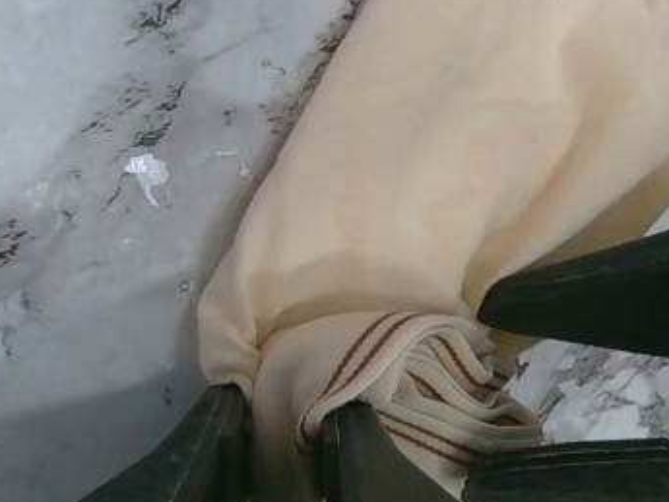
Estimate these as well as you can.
Query: How far does the cloth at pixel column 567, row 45 sit to either side of the jaws, in cm? Number only. Positive means right.
Result: 6.3
Query: From where this photo was taken, how far away is the cloth, in cm? Number only.
Result: 17.1
